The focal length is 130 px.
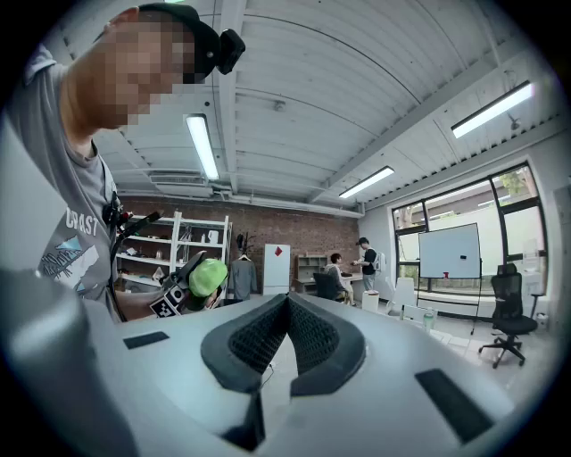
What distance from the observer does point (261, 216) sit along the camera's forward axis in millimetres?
3341

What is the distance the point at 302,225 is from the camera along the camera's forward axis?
361.2 cm

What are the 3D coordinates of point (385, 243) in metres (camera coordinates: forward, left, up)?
(3.131, -2.670, -0.391)

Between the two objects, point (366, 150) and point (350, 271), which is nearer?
point (366, 150)

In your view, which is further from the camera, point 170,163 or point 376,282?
point 376,282

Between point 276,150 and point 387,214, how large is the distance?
3.267 metres

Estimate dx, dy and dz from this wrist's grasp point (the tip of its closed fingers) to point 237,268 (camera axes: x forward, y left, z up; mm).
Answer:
(2348, 915, -706)

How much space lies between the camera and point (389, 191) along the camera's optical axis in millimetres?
2902

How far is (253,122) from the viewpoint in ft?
4.636

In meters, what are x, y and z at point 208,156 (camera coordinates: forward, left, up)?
(1.471, 0.991, 0.920)

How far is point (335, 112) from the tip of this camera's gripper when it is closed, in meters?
1.855

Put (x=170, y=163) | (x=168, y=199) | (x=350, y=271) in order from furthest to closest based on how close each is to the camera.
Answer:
(x=350, y=271) > (x=168, y=199) > (x=170, y=163)

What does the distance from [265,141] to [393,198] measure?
3.281 m

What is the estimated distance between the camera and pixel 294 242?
346.8cm

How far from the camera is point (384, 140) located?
1349 millimetres

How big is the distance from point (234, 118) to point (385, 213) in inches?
156.00

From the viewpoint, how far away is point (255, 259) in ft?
10.210

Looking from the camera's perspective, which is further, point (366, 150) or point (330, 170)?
point (330, 170)

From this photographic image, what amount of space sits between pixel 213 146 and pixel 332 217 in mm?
3441

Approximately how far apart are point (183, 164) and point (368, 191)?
417.0cm

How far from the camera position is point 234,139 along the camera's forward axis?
159.3cm

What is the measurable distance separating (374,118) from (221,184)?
9.985 ft

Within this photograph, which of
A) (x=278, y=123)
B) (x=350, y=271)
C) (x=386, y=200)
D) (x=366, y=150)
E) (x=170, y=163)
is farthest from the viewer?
(x=350, y=271)

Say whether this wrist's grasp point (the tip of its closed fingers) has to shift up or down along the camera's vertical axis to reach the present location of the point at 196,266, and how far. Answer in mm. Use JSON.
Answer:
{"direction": "down", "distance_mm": 35}

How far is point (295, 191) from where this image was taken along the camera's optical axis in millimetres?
3333

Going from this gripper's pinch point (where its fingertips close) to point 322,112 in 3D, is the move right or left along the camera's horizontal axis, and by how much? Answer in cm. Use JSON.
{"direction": "right", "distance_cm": 42.2}

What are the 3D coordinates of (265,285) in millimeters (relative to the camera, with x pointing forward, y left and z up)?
(2496, 398, -1098)
